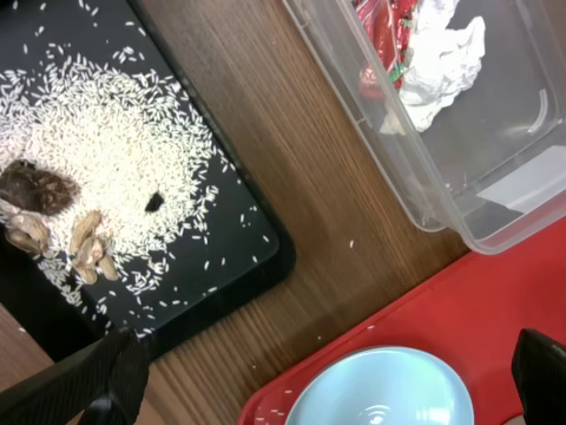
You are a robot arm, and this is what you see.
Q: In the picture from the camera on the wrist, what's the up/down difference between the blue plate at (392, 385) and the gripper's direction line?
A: 9.2 inches down
